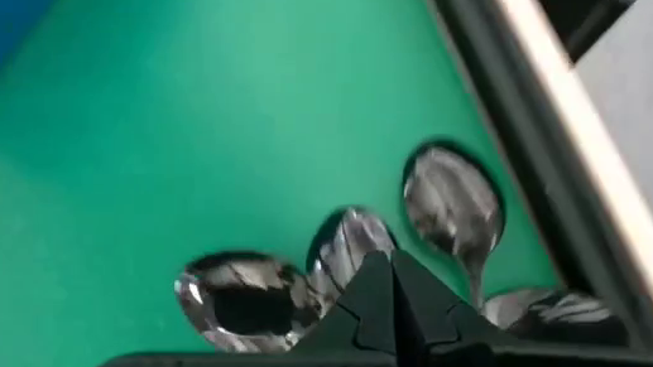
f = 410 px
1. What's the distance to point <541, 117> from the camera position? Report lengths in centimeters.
I'd estimate 16.9cm.
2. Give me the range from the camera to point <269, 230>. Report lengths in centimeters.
About 17.2cm.
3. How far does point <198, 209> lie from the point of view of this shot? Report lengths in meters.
Approximately 0.177m.
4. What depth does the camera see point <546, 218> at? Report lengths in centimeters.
The camera is 16.1cm from point <546, 218>.
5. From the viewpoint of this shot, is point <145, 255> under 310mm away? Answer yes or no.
Yes.
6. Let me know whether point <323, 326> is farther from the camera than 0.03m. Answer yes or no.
Yes.
